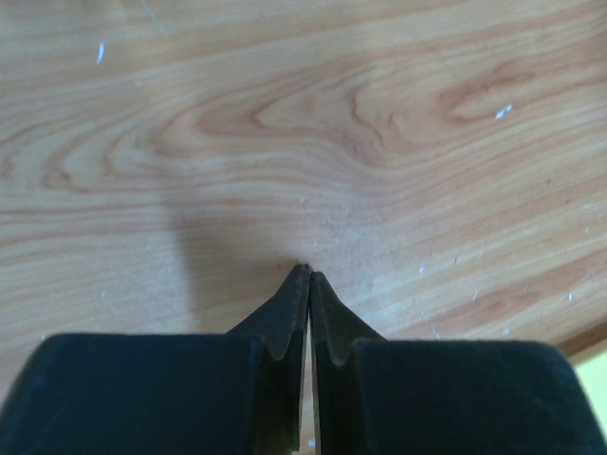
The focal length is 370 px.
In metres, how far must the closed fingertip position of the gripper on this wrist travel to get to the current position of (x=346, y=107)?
0.070

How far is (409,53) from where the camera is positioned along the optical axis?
0.154 meters

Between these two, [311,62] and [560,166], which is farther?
[560,166]

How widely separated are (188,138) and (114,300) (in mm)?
66

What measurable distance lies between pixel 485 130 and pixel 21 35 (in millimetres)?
181

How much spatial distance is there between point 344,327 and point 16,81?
135mm

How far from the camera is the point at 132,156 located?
0.134 m

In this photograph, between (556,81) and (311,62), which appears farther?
(556,81)

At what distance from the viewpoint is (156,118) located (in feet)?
0.442

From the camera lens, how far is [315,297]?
113 mm

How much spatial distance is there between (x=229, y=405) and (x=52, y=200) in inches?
5.16

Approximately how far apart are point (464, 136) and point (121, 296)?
0.155 metres

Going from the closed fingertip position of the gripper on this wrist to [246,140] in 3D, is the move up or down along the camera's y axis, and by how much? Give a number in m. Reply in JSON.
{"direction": "up", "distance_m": 0.053}

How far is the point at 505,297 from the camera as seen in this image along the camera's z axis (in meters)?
0.175

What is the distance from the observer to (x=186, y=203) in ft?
0.458

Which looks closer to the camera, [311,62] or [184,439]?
[184,439]

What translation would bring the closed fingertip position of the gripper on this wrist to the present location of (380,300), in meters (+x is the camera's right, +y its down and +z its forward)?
(0.032, 0.012, 0.011)

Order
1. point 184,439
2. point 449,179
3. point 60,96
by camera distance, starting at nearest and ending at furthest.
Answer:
1. point 184,439
2. point 60,96
3. point 449,179

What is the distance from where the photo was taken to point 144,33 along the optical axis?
5.17 inches

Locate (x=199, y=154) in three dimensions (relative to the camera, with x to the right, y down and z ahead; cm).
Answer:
(-4.1, -2.9, 13.9)

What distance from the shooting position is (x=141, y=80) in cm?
13.2

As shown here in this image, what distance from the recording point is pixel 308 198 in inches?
5.90

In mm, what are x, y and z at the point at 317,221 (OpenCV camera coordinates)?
(3, -4, 151)

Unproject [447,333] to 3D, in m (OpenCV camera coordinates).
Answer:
(0.063, 0.047, 0.169)

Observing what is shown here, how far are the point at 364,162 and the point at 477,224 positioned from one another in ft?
0.200

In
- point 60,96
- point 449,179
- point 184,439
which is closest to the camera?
point 184,439

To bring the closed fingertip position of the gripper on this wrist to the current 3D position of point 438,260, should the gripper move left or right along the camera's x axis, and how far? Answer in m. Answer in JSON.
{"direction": "right", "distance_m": 0.058}
